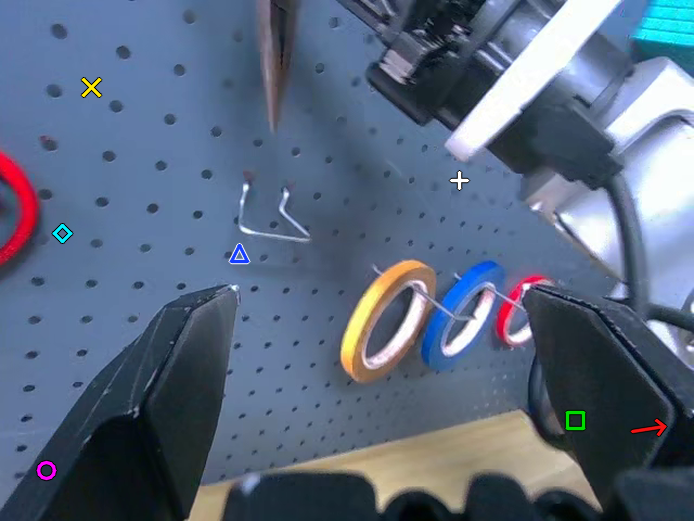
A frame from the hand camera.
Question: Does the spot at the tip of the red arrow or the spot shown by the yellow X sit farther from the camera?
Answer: the spot shown by the yellow X

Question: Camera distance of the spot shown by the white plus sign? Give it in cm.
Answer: 33.1 centimetres

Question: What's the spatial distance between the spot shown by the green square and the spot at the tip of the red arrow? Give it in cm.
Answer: 2.3 centimetres

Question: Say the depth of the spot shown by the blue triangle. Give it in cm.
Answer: 26.8 centimetres

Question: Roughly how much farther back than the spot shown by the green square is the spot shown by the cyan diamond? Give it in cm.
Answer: 13.0 centimetres

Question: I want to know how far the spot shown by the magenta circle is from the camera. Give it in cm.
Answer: 5.5 centimetres

